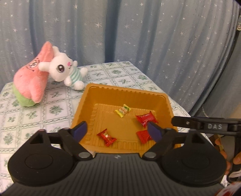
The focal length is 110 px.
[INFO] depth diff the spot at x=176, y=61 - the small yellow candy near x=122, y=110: 0.37 metres
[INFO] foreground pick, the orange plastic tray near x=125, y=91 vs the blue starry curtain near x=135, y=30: the orange plastic tray
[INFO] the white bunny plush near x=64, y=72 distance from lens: 0.36 metres
